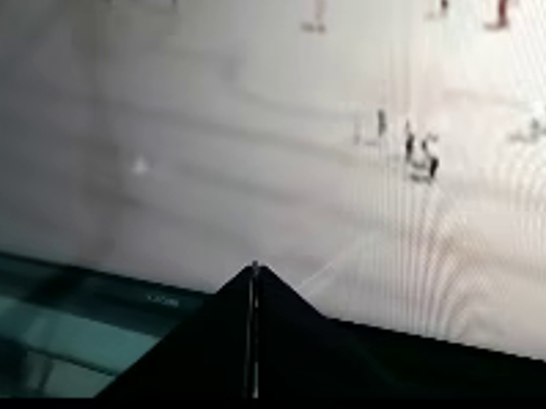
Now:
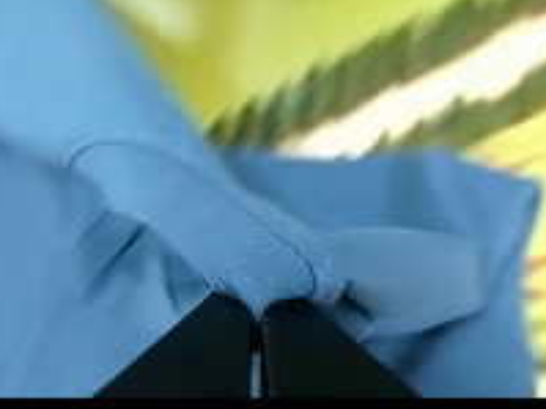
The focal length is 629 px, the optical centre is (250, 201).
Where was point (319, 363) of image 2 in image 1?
on the gripper
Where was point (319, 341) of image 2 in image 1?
on the gripper
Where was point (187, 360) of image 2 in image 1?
on the gripper
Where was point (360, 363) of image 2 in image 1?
on the gripper
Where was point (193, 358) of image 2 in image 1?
on the gripper
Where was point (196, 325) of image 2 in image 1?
on the gripper
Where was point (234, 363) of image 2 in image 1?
on the gripper
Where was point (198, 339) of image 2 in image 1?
on the gripper
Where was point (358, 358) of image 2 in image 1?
on the gripper
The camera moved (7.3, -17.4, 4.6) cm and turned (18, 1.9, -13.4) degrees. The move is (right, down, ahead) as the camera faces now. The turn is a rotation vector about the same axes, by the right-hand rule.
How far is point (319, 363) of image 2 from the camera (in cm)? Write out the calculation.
Same point in image 1: it moves with the camera, so can't triangulate
Estimated depth ≈ 11.1 cm
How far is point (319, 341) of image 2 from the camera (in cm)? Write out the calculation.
Same point in image 1: it moves with the camera, so can't triangulate
Estimated depth ≈ 12.0 cm
